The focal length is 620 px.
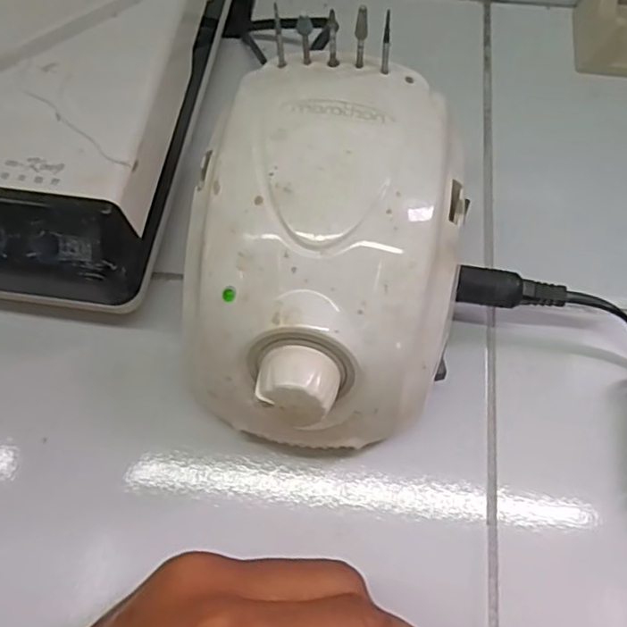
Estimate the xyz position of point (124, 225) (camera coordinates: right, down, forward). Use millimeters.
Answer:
(-73, -34, 240)

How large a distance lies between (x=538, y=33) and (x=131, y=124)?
238 millimetres

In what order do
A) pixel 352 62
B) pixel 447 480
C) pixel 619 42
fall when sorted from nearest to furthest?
pixel 352 62, pixel 447 480, pixel 619 42

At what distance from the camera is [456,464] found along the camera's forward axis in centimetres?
25.9

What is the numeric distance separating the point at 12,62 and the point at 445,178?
182 mm

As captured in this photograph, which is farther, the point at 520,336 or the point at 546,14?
the point at 546,14

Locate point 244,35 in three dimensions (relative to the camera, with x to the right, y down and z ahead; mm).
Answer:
(-39, -155, 341)

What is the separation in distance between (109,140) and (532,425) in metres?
0.208

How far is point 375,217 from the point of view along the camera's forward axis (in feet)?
0.689

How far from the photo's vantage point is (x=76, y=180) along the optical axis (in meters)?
0.233

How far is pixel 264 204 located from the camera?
21.3 cm

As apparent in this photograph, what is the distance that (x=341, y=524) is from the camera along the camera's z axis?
250 mm

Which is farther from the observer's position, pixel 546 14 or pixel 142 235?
pixel 546 14

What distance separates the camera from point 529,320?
27.9cm

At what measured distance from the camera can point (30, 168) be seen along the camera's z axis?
0.235 metres

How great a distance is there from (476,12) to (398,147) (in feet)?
0.602

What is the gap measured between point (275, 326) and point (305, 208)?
0.042 meters

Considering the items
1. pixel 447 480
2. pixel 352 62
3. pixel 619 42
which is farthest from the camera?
pixel 619 42

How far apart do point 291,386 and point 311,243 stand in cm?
4.8

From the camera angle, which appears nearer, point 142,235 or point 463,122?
point 142,235

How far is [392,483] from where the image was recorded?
0.840 ft

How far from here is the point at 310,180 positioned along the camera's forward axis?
0.213 m

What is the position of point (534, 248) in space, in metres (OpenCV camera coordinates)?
(0.107, -0.031, 0.293)
